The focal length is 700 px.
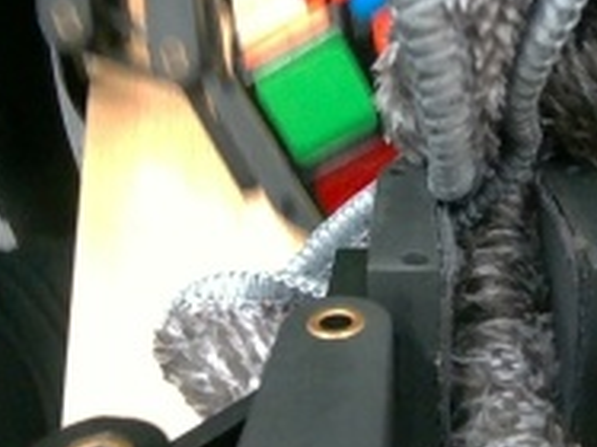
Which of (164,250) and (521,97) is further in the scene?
(164,250)

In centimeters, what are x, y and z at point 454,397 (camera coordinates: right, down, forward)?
(1.8, 2.0, 8.1)

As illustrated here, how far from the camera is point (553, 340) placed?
0.08m

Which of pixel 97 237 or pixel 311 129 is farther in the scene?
pixel 97 237

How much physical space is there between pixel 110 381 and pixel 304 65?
14.6 cm

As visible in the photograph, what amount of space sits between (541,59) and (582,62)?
10 mm

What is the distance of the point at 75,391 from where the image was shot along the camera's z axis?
231mm

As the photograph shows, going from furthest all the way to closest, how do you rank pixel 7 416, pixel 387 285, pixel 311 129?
1. pixel 7 416
2. pixel 311 129
3. pixel 387 285

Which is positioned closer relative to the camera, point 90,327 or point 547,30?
point 547,30

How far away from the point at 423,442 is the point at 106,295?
0.629 feet

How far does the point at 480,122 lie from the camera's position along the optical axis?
84 millimetres

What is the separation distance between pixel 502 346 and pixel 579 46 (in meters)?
0.04

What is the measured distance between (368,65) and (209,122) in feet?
0.11

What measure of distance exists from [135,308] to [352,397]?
19.4 centimetres

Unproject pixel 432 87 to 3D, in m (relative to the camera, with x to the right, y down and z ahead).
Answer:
(0.015, -0.015, 0.077)

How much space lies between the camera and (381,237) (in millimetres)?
80

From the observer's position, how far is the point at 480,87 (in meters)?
0.08

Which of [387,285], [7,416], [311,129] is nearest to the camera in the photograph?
[387,285]

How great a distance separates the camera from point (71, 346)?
0.24 metres

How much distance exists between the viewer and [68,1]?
0.13 metres

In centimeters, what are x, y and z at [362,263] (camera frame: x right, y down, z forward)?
(0.8, 0.5, 8.6)

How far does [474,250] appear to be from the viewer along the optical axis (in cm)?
8.9

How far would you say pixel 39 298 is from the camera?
322 millimetres
